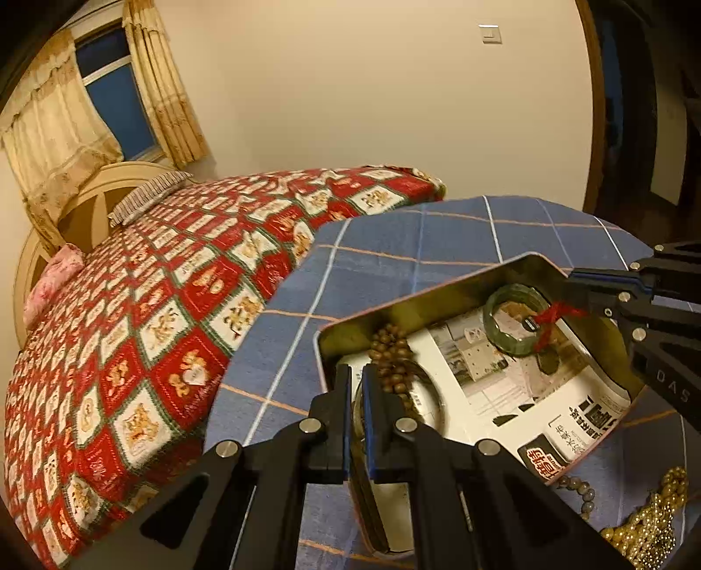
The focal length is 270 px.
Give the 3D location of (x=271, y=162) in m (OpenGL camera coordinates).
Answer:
(-0.687, 1.176, -1.979)

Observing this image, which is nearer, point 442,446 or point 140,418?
point 442,446

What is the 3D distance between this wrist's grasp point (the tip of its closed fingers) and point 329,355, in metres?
0.068

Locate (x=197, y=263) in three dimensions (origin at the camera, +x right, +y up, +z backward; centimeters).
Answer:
(-25.1, 6.2, -38.1)

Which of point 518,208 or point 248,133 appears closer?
point 518,208

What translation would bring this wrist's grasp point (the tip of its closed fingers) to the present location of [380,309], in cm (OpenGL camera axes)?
(1.9, 3.0, -5.7)

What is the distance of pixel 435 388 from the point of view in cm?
18.0

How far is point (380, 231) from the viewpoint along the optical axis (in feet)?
1.020

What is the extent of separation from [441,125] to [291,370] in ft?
4.474

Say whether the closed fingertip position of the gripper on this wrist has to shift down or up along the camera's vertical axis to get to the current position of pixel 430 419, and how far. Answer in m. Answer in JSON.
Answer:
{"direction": "down", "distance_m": 0.044}

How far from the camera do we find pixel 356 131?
1.374m

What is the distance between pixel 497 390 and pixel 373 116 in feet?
5.045

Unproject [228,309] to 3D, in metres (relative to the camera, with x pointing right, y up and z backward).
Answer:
(-0.152, -0.009, -0.302)

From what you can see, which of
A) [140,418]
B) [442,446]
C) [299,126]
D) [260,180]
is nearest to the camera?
[442,446]

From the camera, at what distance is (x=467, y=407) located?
0.536 ft

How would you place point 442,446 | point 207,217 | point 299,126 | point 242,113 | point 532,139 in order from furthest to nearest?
1. point 242,113
2. point 299,126
3. point 532,139
4. point 207,217
5. point 442,446

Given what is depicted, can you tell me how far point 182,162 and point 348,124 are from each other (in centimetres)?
126.7

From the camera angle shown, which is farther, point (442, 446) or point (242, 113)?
point (242, 113)

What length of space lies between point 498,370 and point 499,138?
125.9 cm

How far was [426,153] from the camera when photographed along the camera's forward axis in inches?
49.04

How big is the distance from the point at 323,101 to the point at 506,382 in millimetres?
1756

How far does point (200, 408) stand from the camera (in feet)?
0.766

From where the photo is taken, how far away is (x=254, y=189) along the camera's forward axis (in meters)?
0.685

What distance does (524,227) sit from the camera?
0.289 m

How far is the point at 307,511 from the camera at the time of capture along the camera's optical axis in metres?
0.129

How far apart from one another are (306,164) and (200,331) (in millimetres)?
1850

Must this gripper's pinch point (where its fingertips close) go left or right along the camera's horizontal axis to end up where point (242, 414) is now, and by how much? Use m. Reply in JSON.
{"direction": "left", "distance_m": 0.087}
